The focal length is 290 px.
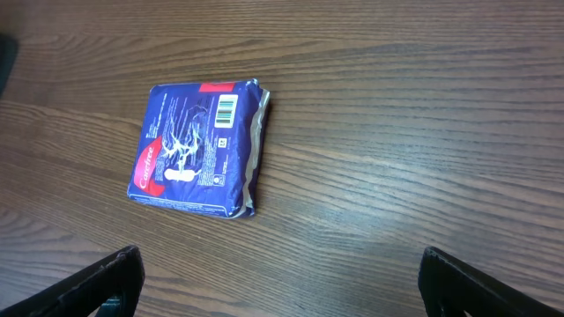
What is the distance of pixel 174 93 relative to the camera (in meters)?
0.292

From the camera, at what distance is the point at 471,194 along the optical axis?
0.784 feet

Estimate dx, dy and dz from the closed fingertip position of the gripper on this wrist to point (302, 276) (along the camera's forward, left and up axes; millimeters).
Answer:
(173, -22, -78)

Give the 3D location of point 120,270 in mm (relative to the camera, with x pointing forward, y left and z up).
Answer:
(82, 46, -33)

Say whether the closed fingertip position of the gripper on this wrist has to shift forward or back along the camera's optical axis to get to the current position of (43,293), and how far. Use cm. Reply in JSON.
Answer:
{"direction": "back", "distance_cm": 3.2}

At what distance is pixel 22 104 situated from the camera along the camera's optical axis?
46.3 cm

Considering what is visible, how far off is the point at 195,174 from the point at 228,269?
10.7cm

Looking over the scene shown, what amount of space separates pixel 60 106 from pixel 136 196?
0.884ft

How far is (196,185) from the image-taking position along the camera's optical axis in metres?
0.257

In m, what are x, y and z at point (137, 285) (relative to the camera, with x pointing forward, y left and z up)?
(0.092, 0.046, -0.042)

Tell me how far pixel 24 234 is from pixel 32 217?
1.01 inches

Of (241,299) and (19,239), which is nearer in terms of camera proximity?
(241,299)

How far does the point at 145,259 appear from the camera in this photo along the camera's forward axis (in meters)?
0.326

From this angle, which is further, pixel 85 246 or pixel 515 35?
pixel 85 246

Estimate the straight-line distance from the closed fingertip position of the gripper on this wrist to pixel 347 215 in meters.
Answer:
0.184

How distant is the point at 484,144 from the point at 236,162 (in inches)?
8.44

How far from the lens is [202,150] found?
262 millimetres

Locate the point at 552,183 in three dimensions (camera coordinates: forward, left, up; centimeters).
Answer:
(22.3, -21.5, -2.1)

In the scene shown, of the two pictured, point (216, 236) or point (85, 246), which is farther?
point (85, 246)

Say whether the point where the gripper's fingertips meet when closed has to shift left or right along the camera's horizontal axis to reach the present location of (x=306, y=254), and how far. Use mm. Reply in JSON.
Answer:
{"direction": "right", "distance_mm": 26}

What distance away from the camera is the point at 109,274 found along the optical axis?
77 millimetres

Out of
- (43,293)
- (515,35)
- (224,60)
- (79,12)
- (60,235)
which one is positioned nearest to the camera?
(43,293)

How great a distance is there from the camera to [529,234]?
221 millimetres

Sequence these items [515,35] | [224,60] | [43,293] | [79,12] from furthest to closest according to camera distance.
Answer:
[79,12]
[224,60]
[515,35]
[43,293]

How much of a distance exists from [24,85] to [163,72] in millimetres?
287

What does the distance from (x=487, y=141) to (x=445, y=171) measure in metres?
0.043

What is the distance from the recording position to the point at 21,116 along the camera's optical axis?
1.496 ft
